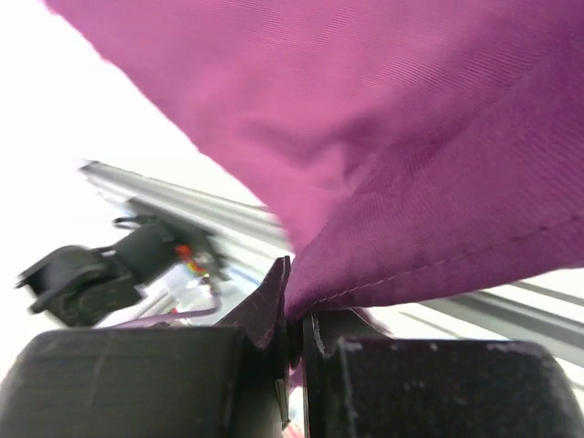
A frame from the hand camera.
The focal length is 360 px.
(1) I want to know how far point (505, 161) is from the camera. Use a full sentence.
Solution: The distance from the camera to point (505, 161) comes out to 11.1 cm.
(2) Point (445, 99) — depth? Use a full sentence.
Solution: Seen from the camera, point (445, 99) lies at a depth of 12.2 cm.
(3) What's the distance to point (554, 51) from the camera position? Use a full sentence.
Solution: The distance from the camera to point (554, 51) comes out to 9.4 cm.
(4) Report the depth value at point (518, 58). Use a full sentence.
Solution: The camera depth at point (518, 58) is 10.1 cm.
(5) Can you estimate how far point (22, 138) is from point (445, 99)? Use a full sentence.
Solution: The distance of point (445, 99) from point (22, 138) is about 63.2 cm.
